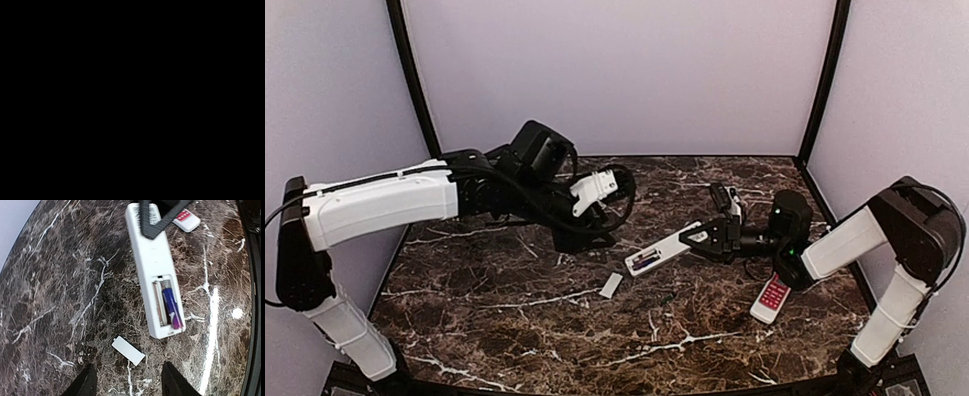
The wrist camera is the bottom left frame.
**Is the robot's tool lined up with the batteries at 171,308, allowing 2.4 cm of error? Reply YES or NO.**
NO

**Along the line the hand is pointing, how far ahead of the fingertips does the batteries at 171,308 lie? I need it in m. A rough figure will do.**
About 0.06 m, forward only.

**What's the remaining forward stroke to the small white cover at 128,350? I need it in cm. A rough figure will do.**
Close to 14 cm.

